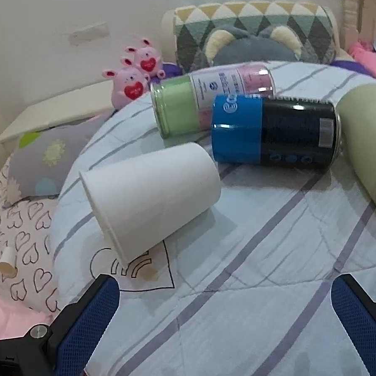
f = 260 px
In terms of distance to the camera, between the blue-and-black can seen at 271,132 and the white paper cup seen at 149,199 the larger belongs to the blue-and-black can.
The width of the white paper cup seen at 149,199 is 2.2 inches.
Taking depth into account, the white paper cup seen at 149,199 and the blue-and-black can seen at 271,132 are 4.4 inches apart.
